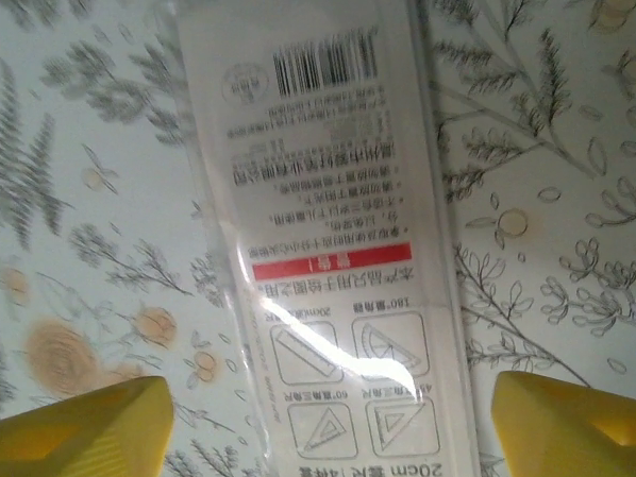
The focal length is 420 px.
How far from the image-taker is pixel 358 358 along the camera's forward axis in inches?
6.16

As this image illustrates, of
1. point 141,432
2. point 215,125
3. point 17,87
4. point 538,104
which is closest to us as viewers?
point 141,432

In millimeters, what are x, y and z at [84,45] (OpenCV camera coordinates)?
(-89, -73, 157)

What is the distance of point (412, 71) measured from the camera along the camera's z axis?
13.1 centimetres

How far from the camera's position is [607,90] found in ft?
0.389

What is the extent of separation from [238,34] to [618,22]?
0.114 metres

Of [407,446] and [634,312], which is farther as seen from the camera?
[407,446]

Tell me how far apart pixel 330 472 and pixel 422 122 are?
14.2 centimetres

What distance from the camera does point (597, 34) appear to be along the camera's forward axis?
0.116m

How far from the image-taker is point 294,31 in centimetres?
13.3

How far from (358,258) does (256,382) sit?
0.070 m

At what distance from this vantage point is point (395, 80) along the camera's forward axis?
13.3 centimetres

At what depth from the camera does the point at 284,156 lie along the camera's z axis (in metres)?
0.145

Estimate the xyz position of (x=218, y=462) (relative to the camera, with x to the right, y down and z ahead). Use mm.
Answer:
(-44, 99, 184)

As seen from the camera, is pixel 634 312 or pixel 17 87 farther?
pixel 17 87

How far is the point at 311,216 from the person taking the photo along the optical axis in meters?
0.149

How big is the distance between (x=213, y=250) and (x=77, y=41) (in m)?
0.095

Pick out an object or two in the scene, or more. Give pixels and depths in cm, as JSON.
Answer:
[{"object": "ruler pack", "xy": [324, 193], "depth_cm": 14.6}]
